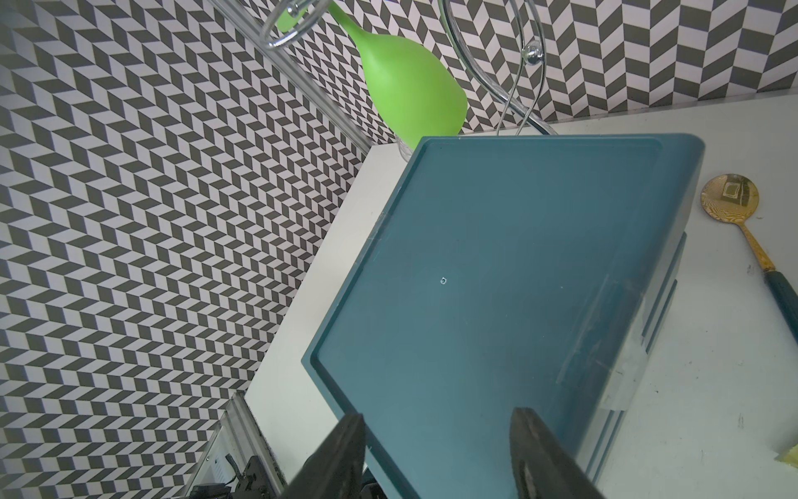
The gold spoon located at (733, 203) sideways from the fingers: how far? Should be 31.8cm right.
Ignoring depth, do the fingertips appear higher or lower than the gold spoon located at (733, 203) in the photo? In the photo, the fingertips appear lower than the gold spoon located at (733, 203).
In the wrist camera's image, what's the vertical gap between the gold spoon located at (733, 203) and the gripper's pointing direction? Just 0.8cm up.
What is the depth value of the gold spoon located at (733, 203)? It's 27.7cm away.
